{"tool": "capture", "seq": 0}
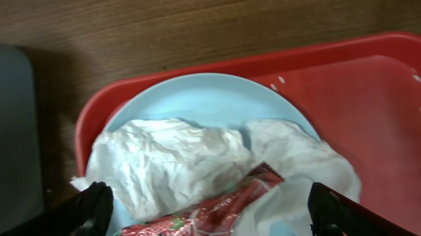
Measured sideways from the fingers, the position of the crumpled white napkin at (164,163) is 3.4 centimeters to the left.
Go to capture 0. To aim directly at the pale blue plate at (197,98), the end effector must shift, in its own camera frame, up.
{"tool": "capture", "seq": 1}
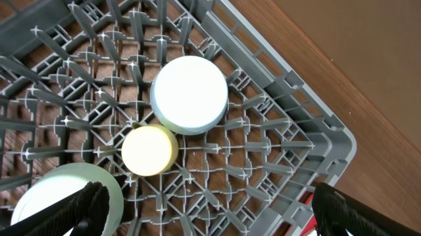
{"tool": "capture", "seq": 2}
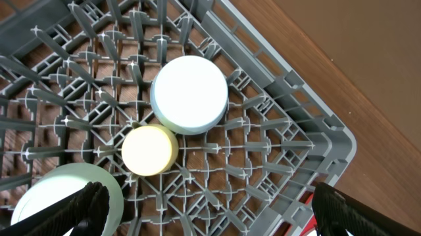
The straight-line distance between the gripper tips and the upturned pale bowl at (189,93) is 20.3 centimeters.
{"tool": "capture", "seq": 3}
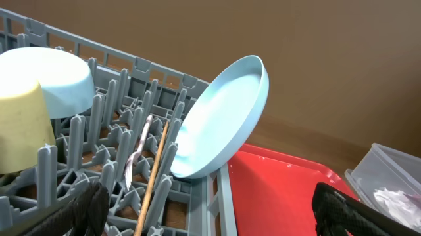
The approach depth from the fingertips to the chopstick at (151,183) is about 13.3 centimeters.
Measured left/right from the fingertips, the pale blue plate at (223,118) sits 1.9 centimeters to the right.
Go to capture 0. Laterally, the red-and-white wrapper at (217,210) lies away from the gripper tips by 0.5 centimeters to the right.
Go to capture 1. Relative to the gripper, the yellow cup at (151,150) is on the left.
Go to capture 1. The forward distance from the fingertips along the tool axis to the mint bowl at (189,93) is 20.0 centimeters.
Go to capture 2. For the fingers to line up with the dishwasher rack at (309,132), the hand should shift 18.5 centimeters to the right.
